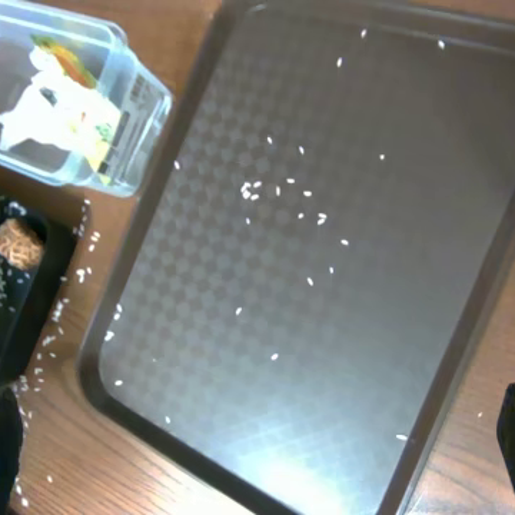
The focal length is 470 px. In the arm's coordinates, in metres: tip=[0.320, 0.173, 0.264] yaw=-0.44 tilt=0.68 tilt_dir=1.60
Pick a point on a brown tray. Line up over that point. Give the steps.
Brown tray: at (396, 105)
Where the gripper would land: (390, 359)
Gap right in the picture ≈ 0.013 m
Gap up in the picture ≈ 0.195 m
Picture right, in the arm's axes = (cos(yaw), sin(yaw)) = (cos(-0.44), sin(-0.44)) = (0.905, -0.426)
Picture up, in the arm's axes = (-sin(yaw), cos(yaw)) = (0.426, 0.905)
Move = gap right × picture right + gap up × picture up = 0.013 × (0.905, -0.426) + 0.195 × (0.426, 0.905) = (0.095, 0.171) m
New position = tip + move = (0.320, 0.173) + (0.095, 0.171) = (0.415, 0.344) m
Length of the move = √(0.095² + 0.171²) = 0.196 m
Lined up already (within 0.02 m)? 0.196 ≥ 0.02, so no
